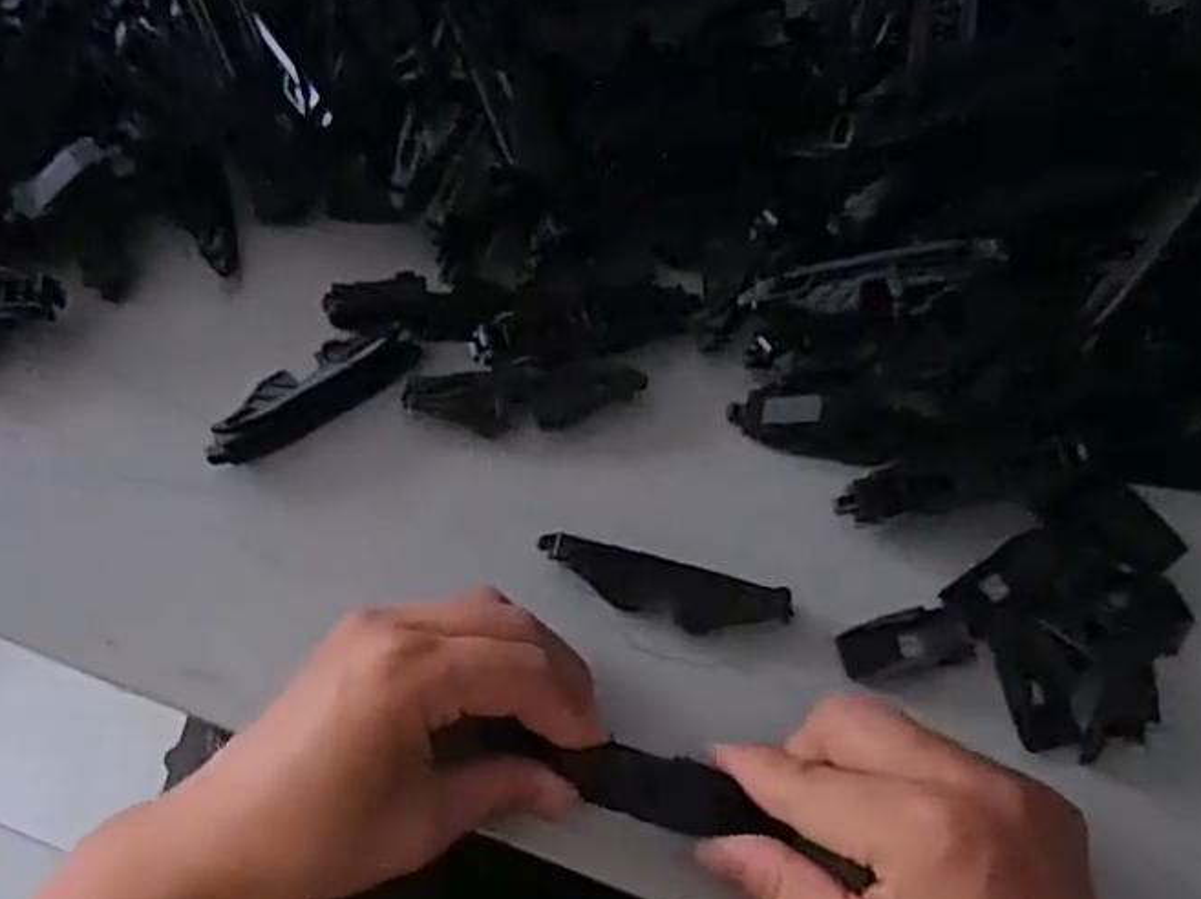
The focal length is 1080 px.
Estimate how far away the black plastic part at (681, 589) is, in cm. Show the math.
Opposite edges: (538, 549), (792, 613)
Physical span ≈ 8.4 cm
Span in pixels = √((792 - 538)² + (613 - 549)²) = 262 px
Distance from the camera = focal length · physical span / span in pixels = 1080 · 8.4 / 262 = 34.6 cm
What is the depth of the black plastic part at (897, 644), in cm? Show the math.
Opposite edges: (841, 661), (969, 628)
Physical span ≈ 4.2 cm
Span in pixels = √((969 - 841)² + (661 - 628)²) = 132 px
Distance from the camera = focal length · physical span / span in pixels = 1080 · 4.2 / 132 = 34.4 cm
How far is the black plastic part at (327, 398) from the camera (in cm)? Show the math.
Opposite edges: (206, 459), (413, 338)
Physical span ≈ 8.3 cm
Span in pixels = √((413 - 206)² + (459 - 338)²) = 240 px
Distance from the camera = focal length · physical span / span in pixels = 1080 · 8.3 / 240 = 37.4 cm
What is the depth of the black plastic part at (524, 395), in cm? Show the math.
Opposite edges: (403, 407), (648, 380)
Physical span ≈ 8.5 cm
Span in pixels = √((648 - 403)² + (407 - 380)²) = 246 px
Distance from the camera = focal length · physical span / span in pixels = 1080 · 8.5 / 246 = 37.3 cm
